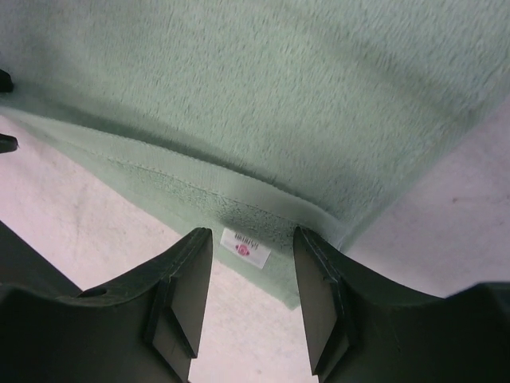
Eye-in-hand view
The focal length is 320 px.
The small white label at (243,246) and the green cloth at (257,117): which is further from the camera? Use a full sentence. Depth comparison of the small white label at (243,246) and the green cloth at (257,117): the farther is the small white label.
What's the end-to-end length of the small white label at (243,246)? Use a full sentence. The longest measurement of the small white label at (243,246) is around 2.9 cm.
